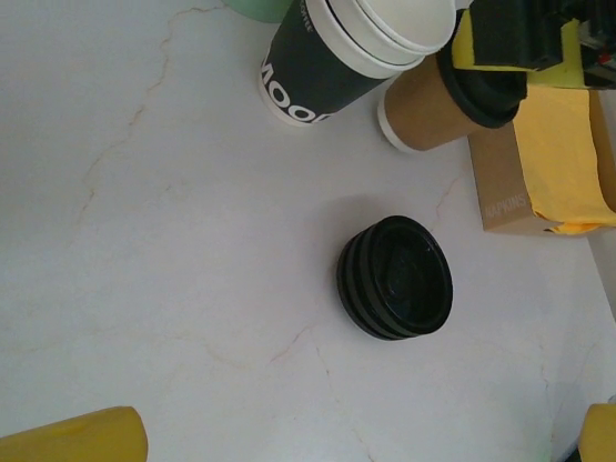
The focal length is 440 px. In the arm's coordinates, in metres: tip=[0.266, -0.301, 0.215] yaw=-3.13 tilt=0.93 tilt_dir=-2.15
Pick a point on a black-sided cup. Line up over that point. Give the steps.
Black-sided cup: at (315, 71)
Where the gripper would land: (154, 407)
Gap right in the image ≈ 0.056 m
Gap up in the image ≈ 0.202 m
Image right, in the arm's axes = (cos(yaw), sin(yaw)) = (cos(-3.13), sin(-3.13)) = (-1.000, -0.012)
Image up, in the arm's axes = (-sin(yaw), cos(yaw)) = (0.012, -1.000)
Move = gap right × image right + gap up × image up = 0.056 × (-1.000, -0.012) + 0.202 × (0.012, -1.000) = (-0.054, -0.203) m
New position = tip + move = (0.266, -0.301) + (-0.054, -0.203) = (0.212, -0.504) m
Distance to move = √((-0.054)² + (-0.203)²) = 0.210 m
Lined up before moving (within 0.02 m)? 0.210 ≥ 0.02, so no
